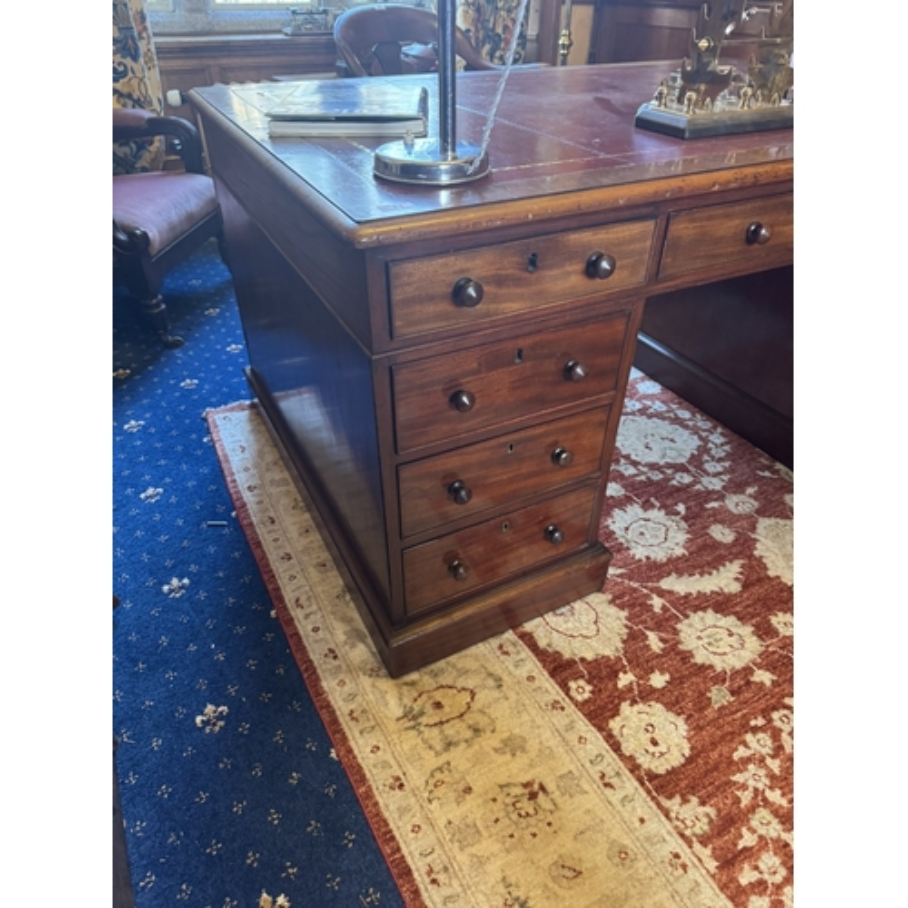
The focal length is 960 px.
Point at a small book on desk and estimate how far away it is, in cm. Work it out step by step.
Position in the image: (351, 109)
Opposite edges: (266, 113), (427, 108)
Span in pixels = √((427 − 266)² + (113 − 108)²) = 161 px
Real span ≈ 29.2 cm
Depth = focal length × real span / span in pixels = 960 × 29.2 / 161 = 174.1 cm
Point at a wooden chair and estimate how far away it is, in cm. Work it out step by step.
Position in the image: (160, 213)
Opposite edges: (164, 117), (164, 344)
Span in pixels = 344 − 117 = 227 px
Real span ≈ 67.6 cm
Depth = focal length × real span / span in pixels = 960 × 67.6 / 227 = 285.9 cm
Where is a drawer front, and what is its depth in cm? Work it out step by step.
Position in the image: (516, 276)
Opposite edges: (391, 304), (651, 246)
Span in pixels = √((651 − 391)² + (304 − 246)²) = 266 px
Real span ≈ 39.6 cm
Depth = focal length × real span / span in pixels = 960 × 39.6 / 266 = 142.9 cm
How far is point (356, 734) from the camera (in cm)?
168.6
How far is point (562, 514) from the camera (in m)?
1.800
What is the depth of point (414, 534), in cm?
163.5
